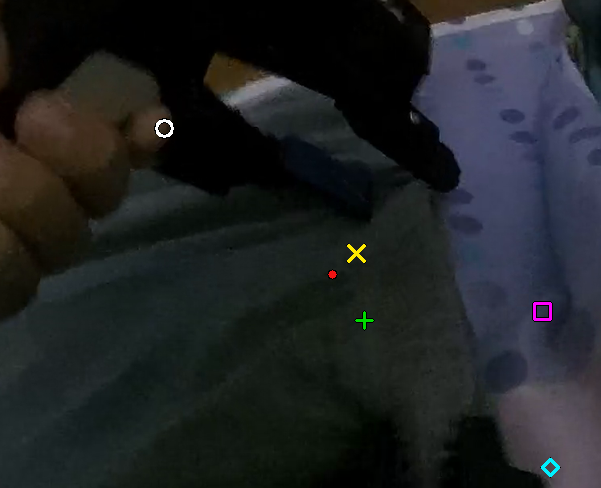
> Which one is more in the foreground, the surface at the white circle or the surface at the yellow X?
That would be the surface at the white circle.
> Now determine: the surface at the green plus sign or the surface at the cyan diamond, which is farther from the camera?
The surface at the green plus sign.
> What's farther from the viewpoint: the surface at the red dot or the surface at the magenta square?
The surface at the red dot is further away.
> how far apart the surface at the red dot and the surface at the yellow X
Just about 1.2 cm.
